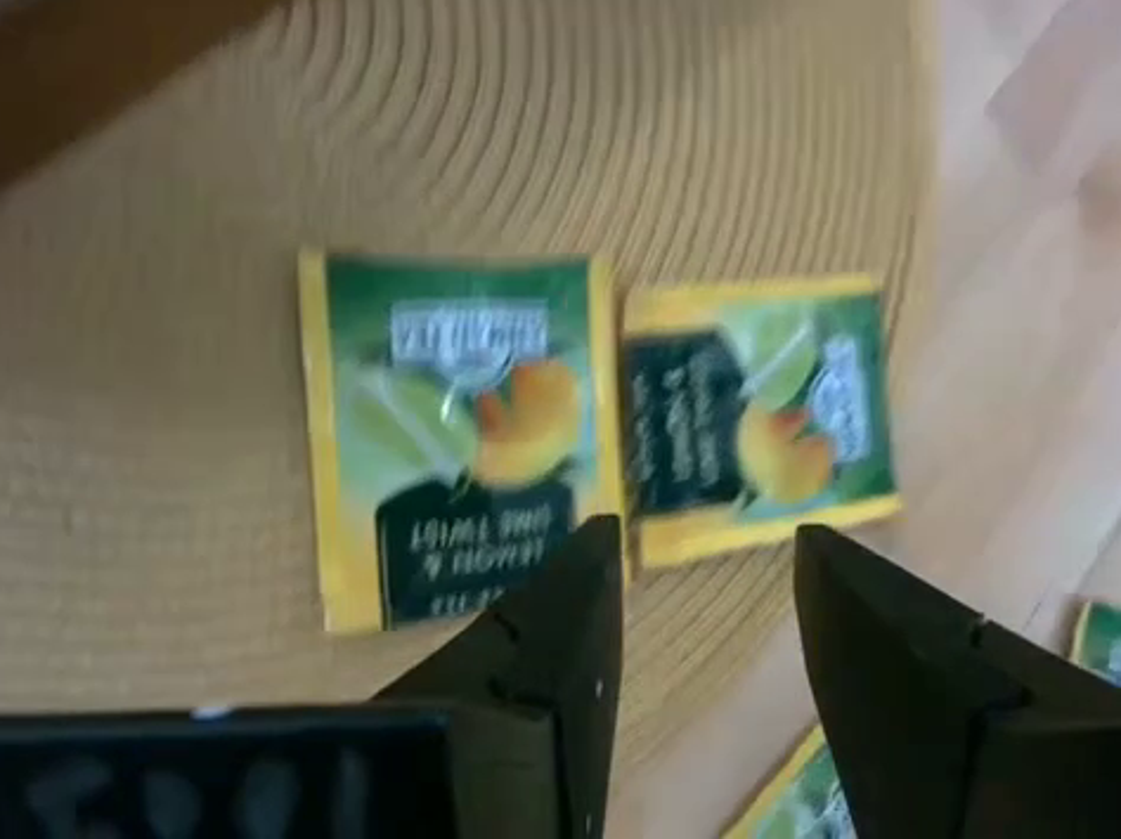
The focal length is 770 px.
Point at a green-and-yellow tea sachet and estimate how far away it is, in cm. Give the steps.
Location: (457, 346)
Edge pixels: (311, 443), (617, 425)
Size in pixels = √((617 - 311)² + (443 - 425)²) = 307 px
Physical size ≈ 6.5 cm
Distance = focal length × physical size / size in pixels = 770 × 6.5 / 307 = 16.3 cm
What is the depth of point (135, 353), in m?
0.141
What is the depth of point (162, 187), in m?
0.141
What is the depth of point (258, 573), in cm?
15.1
